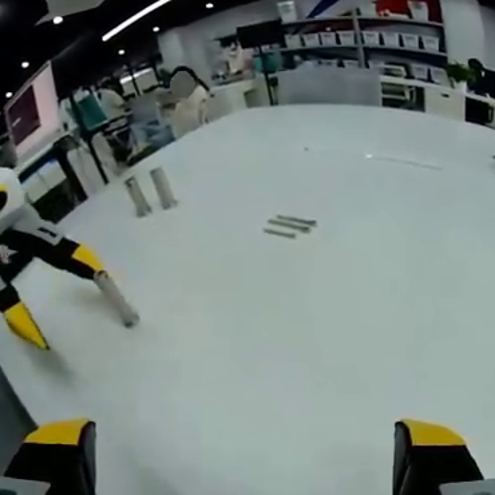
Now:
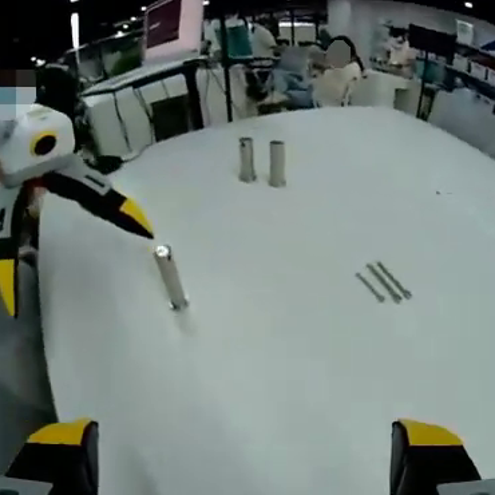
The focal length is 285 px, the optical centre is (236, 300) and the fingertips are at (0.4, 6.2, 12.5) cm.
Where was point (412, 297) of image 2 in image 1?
[318, 224]
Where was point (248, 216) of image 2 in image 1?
[157, 236]
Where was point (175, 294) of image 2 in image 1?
[125, 312]
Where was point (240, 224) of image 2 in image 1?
[153, 244]
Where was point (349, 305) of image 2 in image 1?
[267, 254]
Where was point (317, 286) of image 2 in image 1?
[236, 253]
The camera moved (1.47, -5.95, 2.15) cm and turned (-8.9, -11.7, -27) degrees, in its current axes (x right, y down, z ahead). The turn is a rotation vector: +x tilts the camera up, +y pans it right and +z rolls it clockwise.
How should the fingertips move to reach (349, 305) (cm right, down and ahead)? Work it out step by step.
Match in image 1: (267, 254)
Lens distortion: small
With the camera's turn undone = (267, 254) rotated by (8.9, 11.7, 27) degrees = (358, 240)
Parallax in y = 240 − 305 = -65 px
Pixels from centre = 240 − 300 = -60 px
Depth = (focal length × move down − pixels from centre × move ahead) / parallax = (285 × (-5.95) − (-60) × 2.15) / (-65) = (-1695.75 − (-129)) / (-65) = -1566.75 / (-65) = 24.1 cm
Right of the camera ≈ 10.2 cm
Down from the camera ≈ 0.5 cm
Offset = (right, down, depth) − fingertips = (10.2, 0.5, 24.1) − (0.4, 6.2, 12.5) = (9.8, -5.7, 11.6) cm
Between the fingers? no
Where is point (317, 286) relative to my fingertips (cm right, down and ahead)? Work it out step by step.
Match in image 1: (236, 253)
Lens distortion: small
With the camera's turn undone = (236, 253) rotated by (8.9, 11.7, 27) degrees = (328, 225)
Parallax in y = 225 − 286 = -61 px
Pixels from centre = 225 − 300 = -75 px
Depth = (focal length × move down − pixels from centre × move ahead) / parallax = (285 × (-5.95) − (-75) × 2.15) / (-61) = (-1695.75 − (-161.25)) / (-61) = -1534.5 / (-61) = 25.2 cm
Right of the camera ≈ 7.4 cm
Down from the camera ≈ -1.2 cm
Offset = (right, down, depth) − fingertips = (7.4, -1.2, 25.2) − (0.4, 6.2, 12.5) = (7.0, -7.4, 12.7) cm
Between the fingers? no
